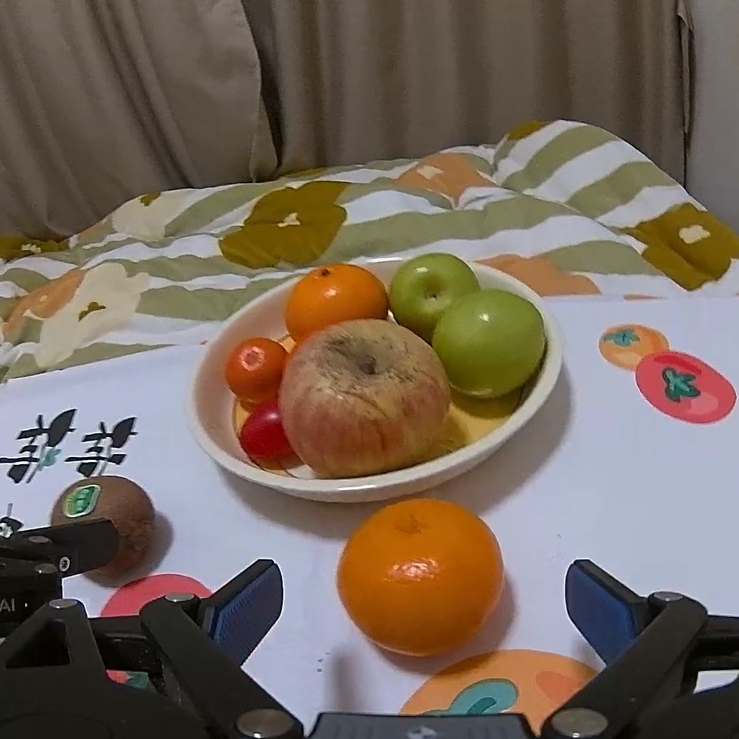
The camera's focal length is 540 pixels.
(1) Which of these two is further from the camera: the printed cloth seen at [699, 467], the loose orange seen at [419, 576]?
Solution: The printed cloth.
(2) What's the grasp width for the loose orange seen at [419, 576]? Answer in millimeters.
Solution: 56 mm.
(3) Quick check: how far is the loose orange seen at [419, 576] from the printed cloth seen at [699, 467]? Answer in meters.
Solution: 0.157 m.
